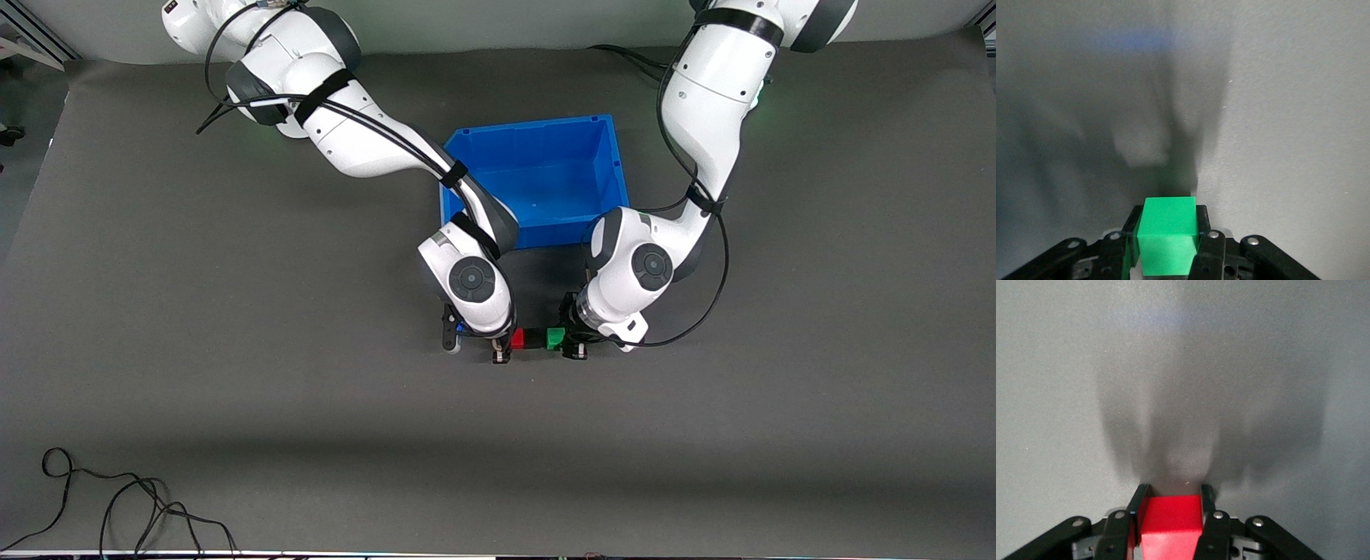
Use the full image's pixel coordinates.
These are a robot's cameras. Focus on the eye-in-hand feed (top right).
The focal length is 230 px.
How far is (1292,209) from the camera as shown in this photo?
0.181m

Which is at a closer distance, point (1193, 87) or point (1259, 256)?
point (1259, 256)

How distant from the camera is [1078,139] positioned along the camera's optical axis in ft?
0.462

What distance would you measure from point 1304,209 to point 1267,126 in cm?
8.7

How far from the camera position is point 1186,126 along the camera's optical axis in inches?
5.58

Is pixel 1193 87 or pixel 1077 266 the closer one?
pixel 1077 266

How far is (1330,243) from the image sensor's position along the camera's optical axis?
20.5 centimetres

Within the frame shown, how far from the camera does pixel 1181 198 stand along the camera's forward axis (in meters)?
0.154

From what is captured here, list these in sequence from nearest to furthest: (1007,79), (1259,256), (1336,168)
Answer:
(1259,256), (1007,79), (1336,168)

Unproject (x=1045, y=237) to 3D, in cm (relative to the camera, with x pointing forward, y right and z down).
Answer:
(17.9, -11.1, 7.6)

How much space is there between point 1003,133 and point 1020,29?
6.3 cm

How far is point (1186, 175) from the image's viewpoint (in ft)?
0.522

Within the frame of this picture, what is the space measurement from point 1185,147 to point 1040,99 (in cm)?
9.0

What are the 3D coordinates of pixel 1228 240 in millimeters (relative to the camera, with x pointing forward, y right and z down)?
(121, 24, 53)

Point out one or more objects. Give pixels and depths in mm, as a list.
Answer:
- green cube [1167, 239]: 129 mm

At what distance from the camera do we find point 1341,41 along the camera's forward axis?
0.123 m

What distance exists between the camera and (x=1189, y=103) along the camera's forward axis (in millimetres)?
135

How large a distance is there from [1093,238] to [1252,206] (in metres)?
0.131
